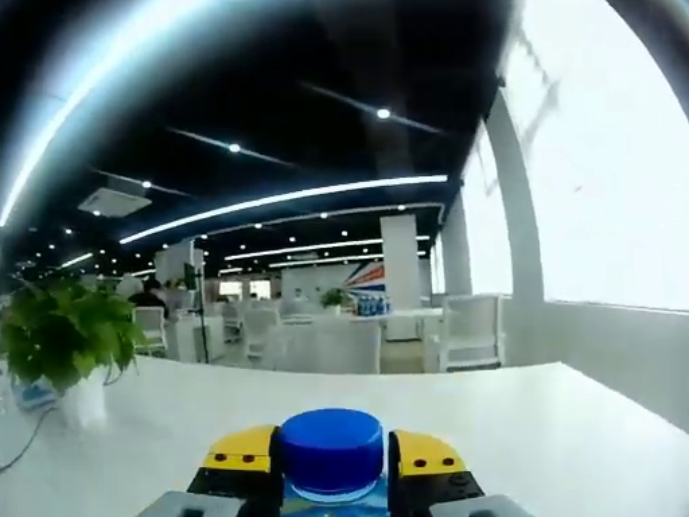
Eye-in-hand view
Q1. Pixel (x=180, y=113) closer than pixel (x=409, y=228)? Return JSON.
A1. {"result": true}

Q2. Next: pixel (x=333, y=251) or pixel (x=198, y=323), which is closer to the camera? Return JSON.
A2. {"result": "pixel (x=198, y=323)"}

Q3. Give the depth of pixel (x=168, y=315) relative to the camera. [centimetres] Return JSON.
A3. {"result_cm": 346}

Q4. Please tell me the depth of pixel (x=551, y=173) as seen from the camera. [centimetres] Return JSON.
A4. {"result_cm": 141}

